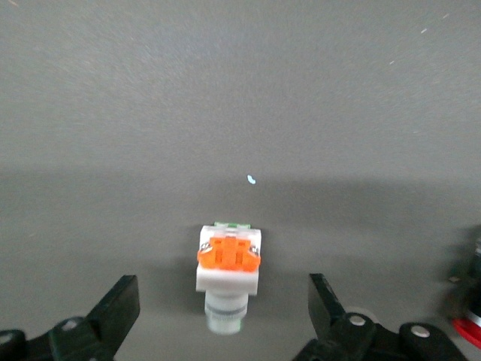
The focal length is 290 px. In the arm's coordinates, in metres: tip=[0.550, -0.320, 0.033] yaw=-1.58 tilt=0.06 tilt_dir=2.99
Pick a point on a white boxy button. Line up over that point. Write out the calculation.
White boxy button: at (229, 280)
Spot straight below the gripper: (225, 285)
Gap right in the picture ≈ 0.002 m
Gap up in the picture ≈ 0.004 m
Picture right, in the arm's axes = (cos(yaw), sin(yaw)) = (cos(-1.58), sin(-1.58)) = (-0.009, -1.000)
Picture up, in the arm's axes = (-sin(yaw), cos(yaw)) = (1.000, -0.009)
Move = gap right × picture right + gap up × picture up = 0.002 × (-0.009, -1.000) + 0.004 × (1.000, -0.009) = (0.004, -0.002) m
Goal = tip + move = (0.550, -0.320) + (0.004, -0.002) = (0.554, -0.322) m
Distance to move = √(0.004² + (-0.002)²) = 0.004 m
Lined up before the move (within 0.02 m)? 0.004 < 0.02, so yes
